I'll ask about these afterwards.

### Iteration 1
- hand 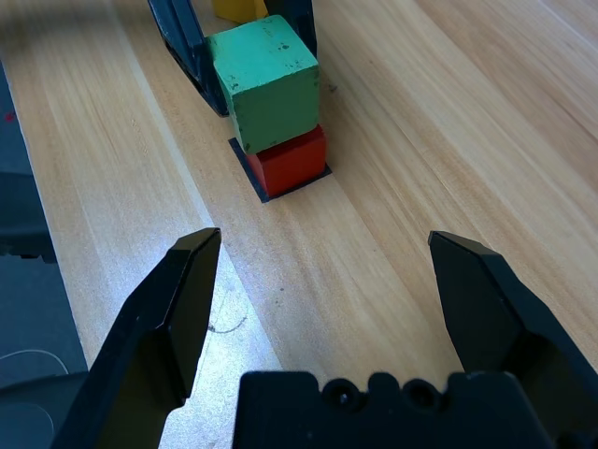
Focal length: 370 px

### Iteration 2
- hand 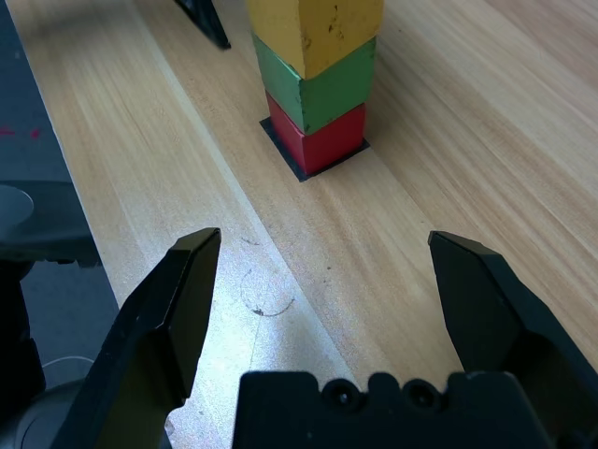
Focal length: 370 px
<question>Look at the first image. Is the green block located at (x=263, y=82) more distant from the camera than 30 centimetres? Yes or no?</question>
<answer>no</answer>
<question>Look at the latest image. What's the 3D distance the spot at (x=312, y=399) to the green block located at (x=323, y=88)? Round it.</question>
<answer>roughly 14 centimetres</answer>
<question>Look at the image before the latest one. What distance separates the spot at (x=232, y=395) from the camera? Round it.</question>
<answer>roughly 19 centimetres</answer>
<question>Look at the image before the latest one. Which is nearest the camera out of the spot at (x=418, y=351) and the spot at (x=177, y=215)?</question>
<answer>the spot at (x=418, y=351)</answer>
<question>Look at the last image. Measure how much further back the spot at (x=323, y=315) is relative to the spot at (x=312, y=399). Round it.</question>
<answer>roughly 13 centimetres</answer>
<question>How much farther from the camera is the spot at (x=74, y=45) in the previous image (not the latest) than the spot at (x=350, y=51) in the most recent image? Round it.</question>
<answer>14 centimetres</answer>
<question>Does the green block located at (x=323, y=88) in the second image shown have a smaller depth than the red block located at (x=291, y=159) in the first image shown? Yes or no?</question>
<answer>yes</answer>
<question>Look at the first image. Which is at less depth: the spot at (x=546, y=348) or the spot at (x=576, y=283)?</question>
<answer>the spot at (x=546, y=348)</answer>
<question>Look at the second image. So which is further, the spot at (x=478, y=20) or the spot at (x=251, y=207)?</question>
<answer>the spot at (x=478, y=20)</answer>
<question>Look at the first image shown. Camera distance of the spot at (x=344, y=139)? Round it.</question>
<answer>roughly 25 centimetres</answer>
